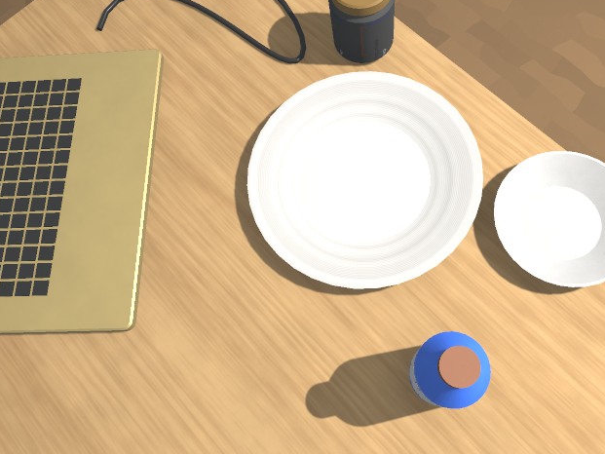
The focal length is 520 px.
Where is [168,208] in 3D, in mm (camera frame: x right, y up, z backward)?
(-149, 21, -590)

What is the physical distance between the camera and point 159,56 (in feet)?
2.105

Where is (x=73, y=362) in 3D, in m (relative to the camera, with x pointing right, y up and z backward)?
(-0.234, -0.140, -0.550)

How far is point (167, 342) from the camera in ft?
1.780

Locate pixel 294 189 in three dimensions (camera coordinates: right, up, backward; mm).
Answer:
(-8, 41, -569)

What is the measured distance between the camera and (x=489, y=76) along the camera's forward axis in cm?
134.1

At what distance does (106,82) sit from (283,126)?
0.227 metres

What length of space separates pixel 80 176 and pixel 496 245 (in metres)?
0.463

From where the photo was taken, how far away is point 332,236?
54.7 cm

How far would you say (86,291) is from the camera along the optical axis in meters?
0.560

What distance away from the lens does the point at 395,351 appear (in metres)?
0.506

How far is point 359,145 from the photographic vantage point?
0.576m

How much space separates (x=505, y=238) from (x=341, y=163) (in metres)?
0.191

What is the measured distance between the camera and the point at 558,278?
0.485 meters

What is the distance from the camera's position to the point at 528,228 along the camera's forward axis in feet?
1.705
